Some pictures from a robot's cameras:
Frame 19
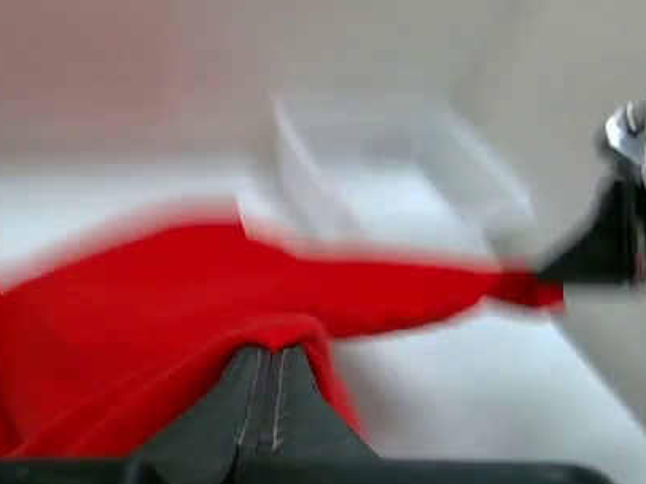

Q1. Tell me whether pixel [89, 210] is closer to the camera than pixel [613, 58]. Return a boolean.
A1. true

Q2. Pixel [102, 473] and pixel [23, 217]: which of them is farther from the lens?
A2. pixel [23, 217]

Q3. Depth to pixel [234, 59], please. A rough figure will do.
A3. 815 millimeters

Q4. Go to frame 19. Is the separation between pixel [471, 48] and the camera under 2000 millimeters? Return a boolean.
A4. true

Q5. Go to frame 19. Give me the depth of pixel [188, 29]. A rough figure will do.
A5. 751 millimeters

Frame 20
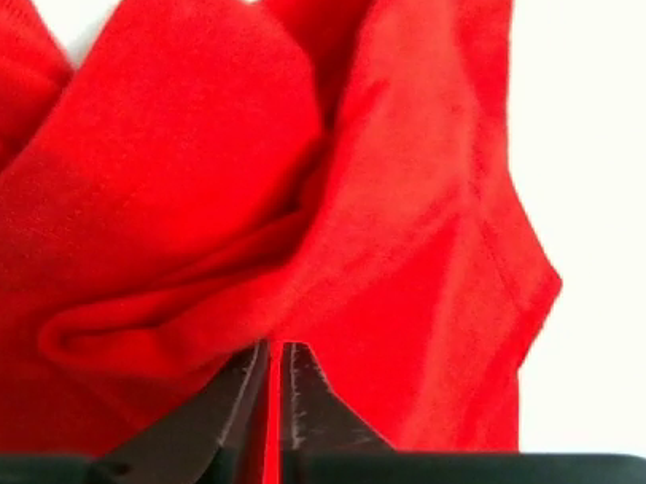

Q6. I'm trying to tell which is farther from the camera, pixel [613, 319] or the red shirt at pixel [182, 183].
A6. pixel [613, 319]

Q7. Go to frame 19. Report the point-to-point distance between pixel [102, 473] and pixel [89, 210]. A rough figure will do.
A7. 761 millimeters

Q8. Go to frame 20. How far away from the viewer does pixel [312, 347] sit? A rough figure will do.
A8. 172 millimeters

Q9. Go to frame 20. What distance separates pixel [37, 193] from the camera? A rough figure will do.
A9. 124 millimeters

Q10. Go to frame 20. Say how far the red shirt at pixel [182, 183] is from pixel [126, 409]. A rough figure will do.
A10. 54 millimeters

